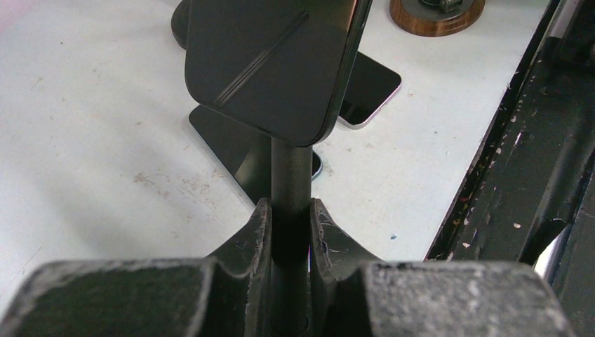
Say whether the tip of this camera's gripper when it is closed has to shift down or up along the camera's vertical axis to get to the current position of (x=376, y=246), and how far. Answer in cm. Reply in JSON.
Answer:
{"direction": "down", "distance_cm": 4.2}

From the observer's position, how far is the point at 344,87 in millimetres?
99

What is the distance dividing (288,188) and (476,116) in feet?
0.711

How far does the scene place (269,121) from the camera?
4.28 inches

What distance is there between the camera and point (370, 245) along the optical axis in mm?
232

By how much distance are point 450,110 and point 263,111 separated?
21.8 cm

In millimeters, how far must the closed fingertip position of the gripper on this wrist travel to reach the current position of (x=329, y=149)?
134

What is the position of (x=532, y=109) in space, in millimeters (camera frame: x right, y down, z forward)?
(194, -49, 249)

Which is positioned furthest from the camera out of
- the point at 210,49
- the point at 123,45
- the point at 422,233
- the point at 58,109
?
the point at 123,45

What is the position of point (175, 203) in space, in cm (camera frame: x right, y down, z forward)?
(-11.7, 3.2, 28.5)

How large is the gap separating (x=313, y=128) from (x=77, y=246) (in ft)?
0.984

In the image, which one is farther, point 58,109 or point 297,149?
point 58,109

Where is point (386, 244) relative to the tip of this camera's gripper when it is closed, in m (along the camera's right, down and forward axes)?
(0.069, 0.040, 0.081)

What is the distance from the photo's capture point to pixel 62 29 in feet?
1.502

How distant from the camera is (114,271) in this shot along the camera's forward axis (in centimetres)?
3.4

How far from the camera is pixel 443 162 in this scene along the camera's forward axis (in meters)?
0.248

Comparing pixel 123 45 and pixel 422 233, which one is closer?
pixel 422 233

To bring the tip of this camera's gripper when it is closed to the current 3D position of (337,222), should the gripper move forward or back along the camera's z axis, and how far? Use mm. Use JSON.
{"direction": "forward", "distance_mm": 96}

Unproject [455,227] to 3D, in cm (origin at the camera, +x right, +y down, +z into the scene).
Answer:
(11.7, 4.4, 22.6)

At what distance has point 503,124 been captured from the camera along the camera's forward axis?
0.825ft

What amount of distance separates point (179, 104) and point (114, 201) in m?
0.124

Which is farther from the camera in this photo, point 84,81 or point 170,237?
point 84,81

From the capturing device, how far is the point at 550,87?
0.254 meters

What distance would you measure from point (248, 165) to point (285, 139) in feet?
0.573

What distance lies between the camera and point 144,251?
0.270 metres

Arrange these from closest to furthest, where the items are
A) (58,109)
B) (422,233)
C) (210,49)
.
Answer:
(210,49)
(422,233)
(58,109)

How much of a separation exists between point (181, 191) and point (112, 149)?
0.111m
